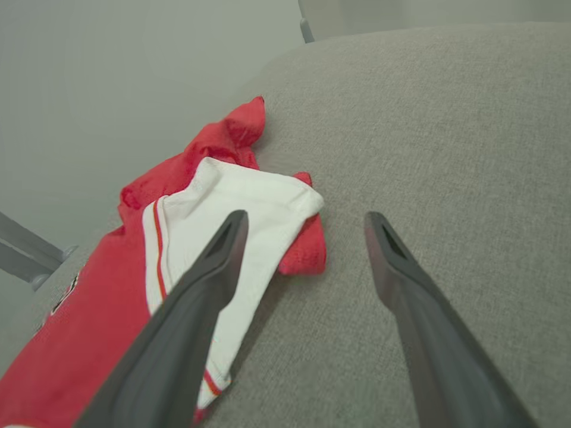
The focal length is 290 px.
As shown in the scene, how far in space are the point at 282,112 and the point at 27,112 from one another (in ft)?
1.500

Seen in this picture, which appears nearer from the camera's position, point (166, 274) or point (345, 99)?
point (166, 274)

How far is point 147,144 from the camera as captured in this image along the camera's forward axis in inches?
25.88

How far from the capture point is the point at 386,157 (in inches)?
9.32

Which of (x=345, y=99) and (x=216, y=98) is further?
(x=216, y=98)

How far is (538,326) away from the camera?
0.141 meters

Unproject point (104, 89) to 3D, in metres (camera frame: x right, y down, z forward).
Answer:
(-0.354, -0.245, 0.566)

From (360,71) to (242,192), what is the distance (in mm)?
239

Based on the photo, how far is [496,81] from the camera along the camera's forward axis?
0.256m

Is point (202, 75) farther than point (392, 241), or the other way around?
point (202, 75)

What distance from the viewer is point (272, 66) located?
486 mm

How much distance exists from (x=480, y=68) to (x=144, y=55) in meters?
0.624

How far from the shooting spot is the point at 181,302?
0.070 m

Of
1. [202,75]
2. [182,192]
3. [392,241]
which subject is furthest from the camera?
[202,75]

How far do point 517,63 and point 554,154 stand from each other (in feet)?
0.425

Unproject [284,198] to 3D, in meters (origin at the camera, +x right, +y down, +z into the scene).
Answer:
(0.000, -0.011, 0.201)

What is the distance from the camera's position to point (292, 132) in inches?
12.02

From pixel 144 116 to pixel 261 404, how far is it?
0.648m

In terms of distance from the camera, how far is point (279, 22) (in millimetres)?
878

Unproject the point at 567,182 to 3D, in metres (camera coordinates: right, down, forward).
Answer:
(0.190, -0.021, 0.181)

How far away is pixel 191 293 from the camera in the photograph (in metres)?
0.072

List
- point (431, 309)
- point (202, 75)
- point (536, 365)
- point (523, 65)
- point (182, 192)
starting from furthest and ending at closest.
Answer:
point (202, 75) > point (523, 65) > point (182, 192) > point (536, 365) > point (431, 309)

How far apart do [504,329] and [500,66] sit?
26.1 cm
